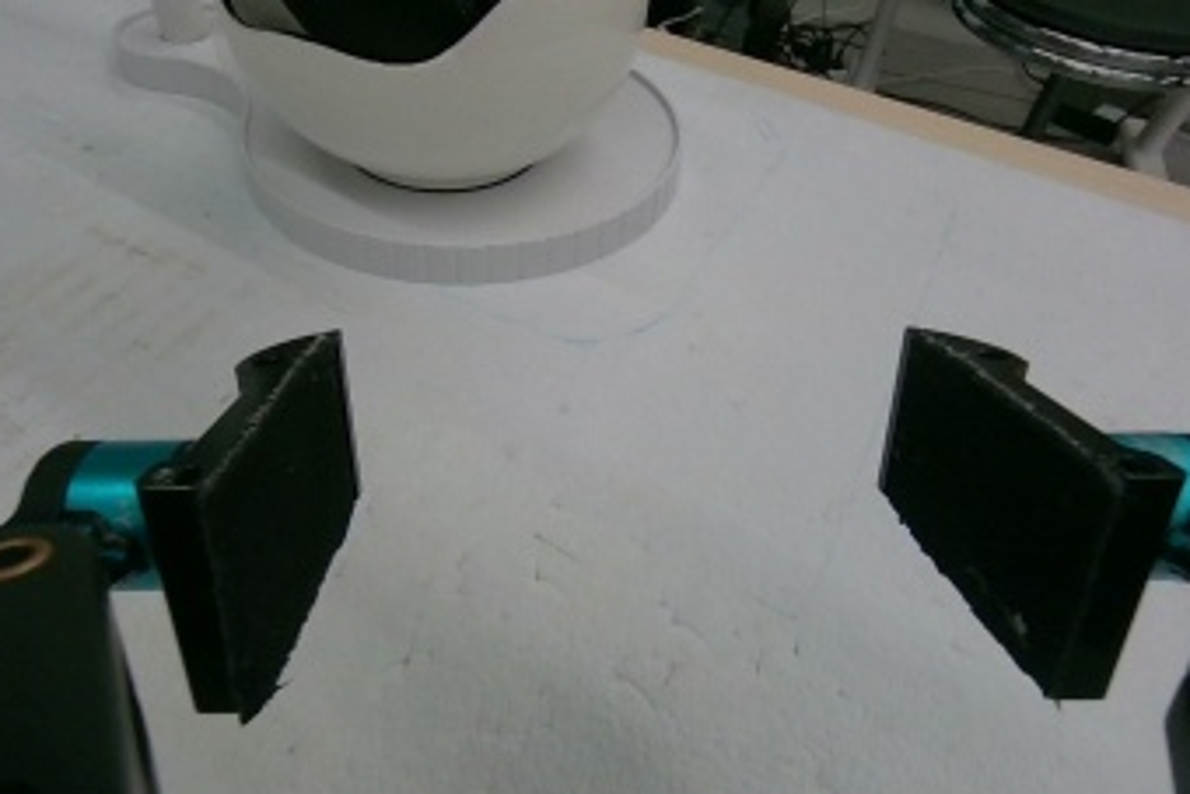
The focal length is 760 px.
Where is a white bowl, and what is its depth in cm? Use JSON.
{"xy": [449, 120], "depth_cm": 21.5}
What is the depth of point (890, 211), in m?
0.29
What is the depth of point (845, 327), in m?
0.24
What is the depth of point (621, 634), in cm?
17.1
